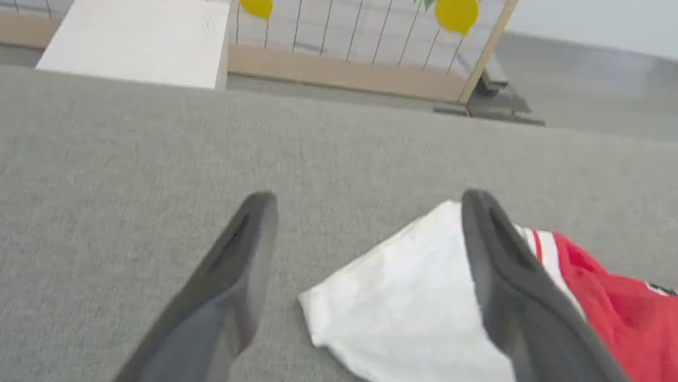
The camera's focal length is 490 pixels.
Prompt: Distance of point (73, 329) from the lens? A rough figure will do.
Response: 21 centimetres.

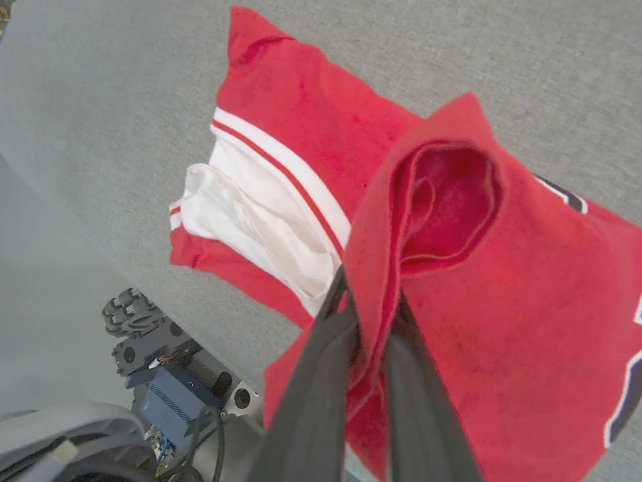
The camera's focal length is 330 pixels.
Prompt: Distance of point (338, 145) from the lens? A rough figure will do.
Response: 17 centimetres.

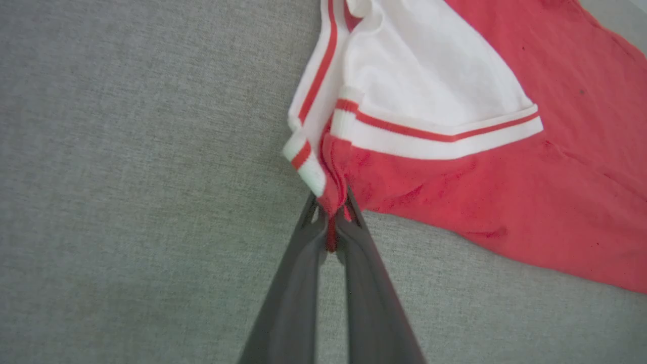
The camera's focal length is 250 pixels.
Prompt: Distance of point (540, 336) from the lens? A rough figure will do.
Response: 16 centimetres.

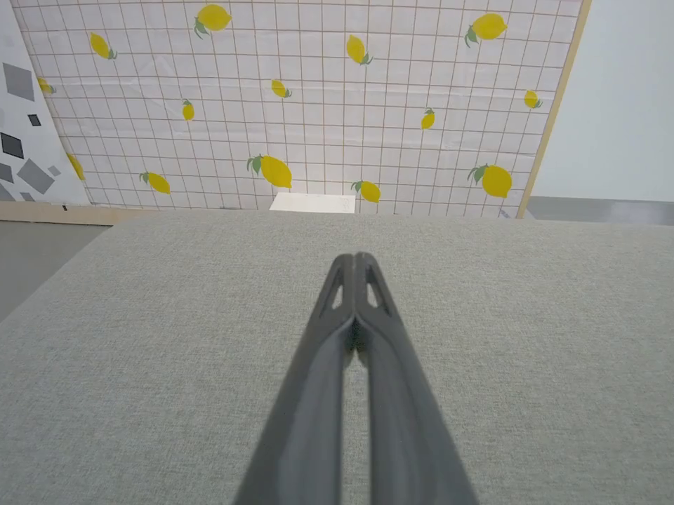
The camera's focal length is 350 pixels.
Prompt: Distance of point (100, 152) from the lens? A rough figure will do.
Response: 93 centimetres.

